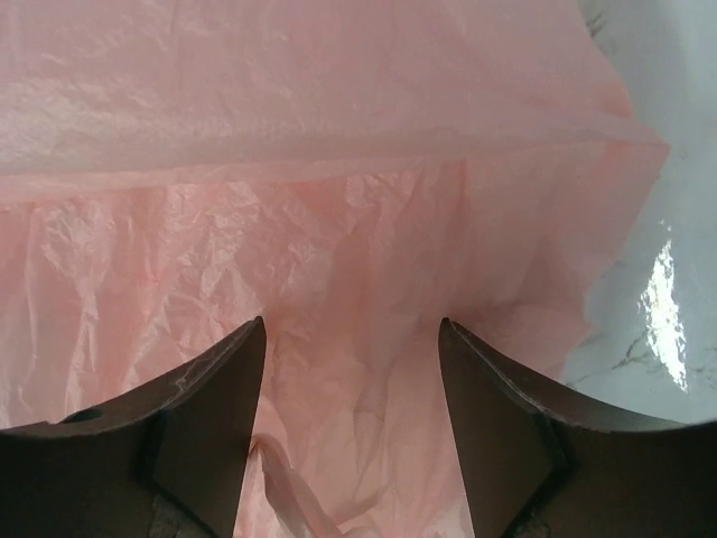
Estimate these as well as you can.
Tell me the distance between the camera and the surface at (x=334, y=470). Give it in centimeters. 16.8 centimetres
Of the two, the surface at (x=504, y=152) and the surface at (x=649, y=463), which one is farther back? The surface at (x=504, y=152)
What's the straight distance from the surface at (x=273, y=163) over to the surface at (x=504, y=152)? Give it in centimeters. 7.9 centimetres
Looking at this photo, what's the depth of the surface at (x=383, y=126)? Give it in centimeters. 14.6 centimetres
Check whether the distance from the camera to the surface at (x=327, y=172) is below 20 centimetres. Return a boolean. True
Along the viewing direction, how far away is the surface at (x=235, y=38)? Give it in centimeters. 15.1 centimetres
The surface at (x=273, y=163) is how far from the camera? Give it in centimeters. 15.8 centimetres
